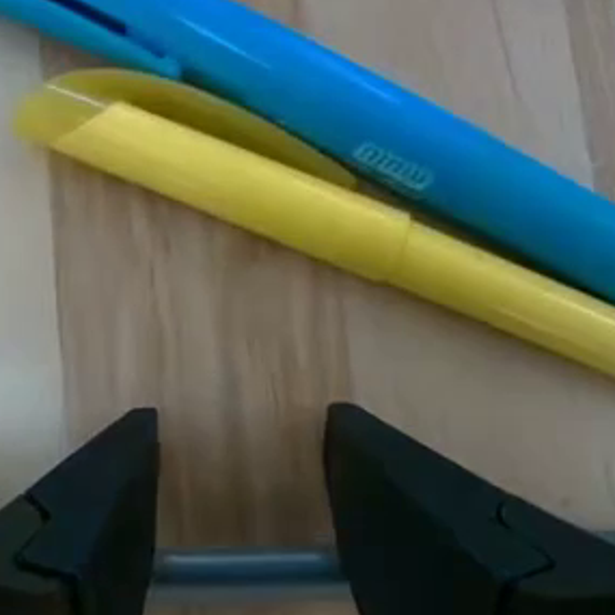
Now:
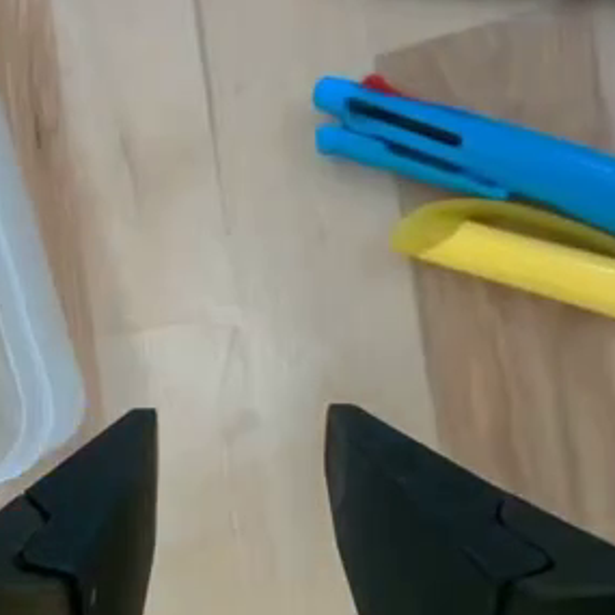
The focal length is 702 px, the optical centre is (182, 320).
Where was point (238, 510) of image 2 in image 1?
out of view
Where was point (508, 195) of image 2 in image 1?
[179, 71]
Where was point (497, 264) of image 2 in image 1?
[157, 161]
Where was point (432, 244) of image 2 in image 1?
[73, 128]
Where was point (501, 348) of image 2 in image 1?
[158, 286]
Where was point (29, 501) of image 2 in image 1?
on the gripper
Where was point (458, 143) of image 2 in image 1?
out of view
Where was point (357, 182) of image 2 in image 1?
out of view
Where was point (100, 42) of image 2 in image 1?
out of view
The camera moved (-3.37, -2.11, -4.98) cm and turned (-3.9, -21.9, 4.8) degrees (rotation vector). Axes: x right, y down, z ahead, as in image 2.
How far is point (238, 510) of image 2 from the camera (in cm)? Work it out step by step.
Same point in image 1: out of view, so can't triangulate
Depth ≈ 18.1 cm
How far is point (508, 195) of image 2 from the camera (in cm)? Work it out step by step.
Same point in image 1: (179, 71)
Lens distortion: small
With the camera's turn undone = (179, 71) rotated by (3.9, 21.9, -4.8) degrees = (438, -15)
Disparity in y = -15 - 195 = -210 px
Pixels from centre = -15 - 320 = -335 px
Depth = (focal length * move down - pixels from centre * move ahead) / disparity = (702 * (-2.11) - (-335) * (-4.98)) / (-210) = (-1481.22 - 1668.3) / (-210) = -3149.52 / (-210) = 15.0 cm
